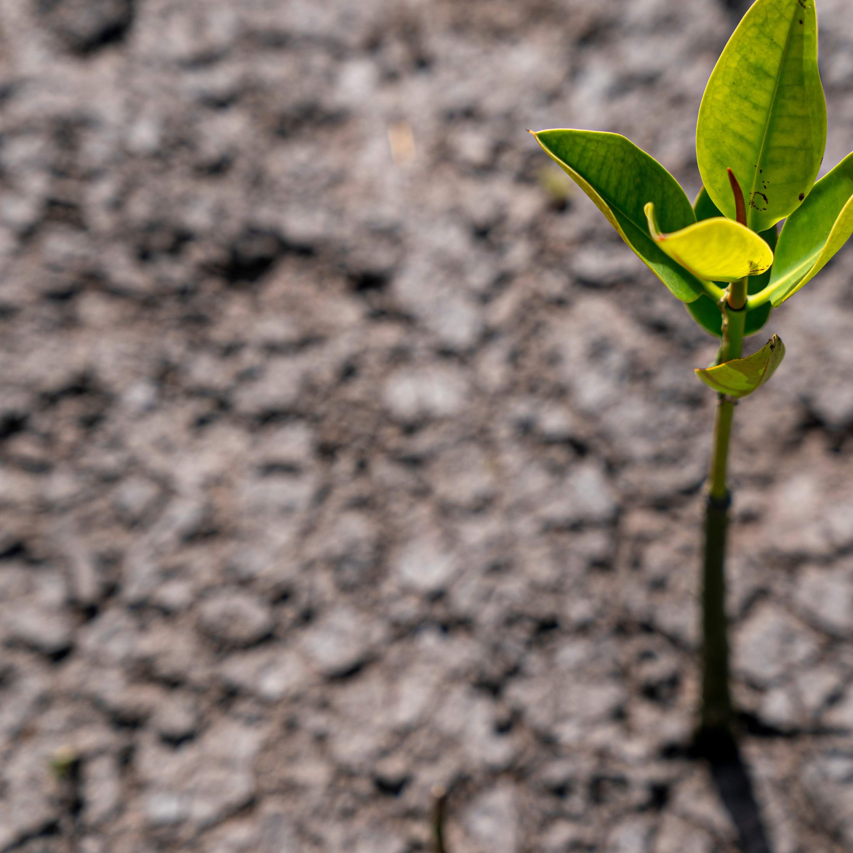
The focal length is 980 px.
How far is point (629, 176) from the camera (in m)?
0.255
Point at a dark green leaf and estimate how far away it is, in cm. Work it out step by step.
Location: (627, 195)
Edge pixels: (566, 128), (704, 289)
Size in the image = √((704 − 566)² + (289 − 128)²) = 212 px
Real size ≈ 5.5 cm
Distance from the camera = focal length × real size ÷ size in the image = 980 × 5.5 ÷ 212 = 25.4 cm
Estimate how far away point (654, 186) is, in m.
0.260
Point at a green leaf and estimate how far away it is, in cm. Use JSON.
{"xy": [765, 107], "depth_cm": 24.9}
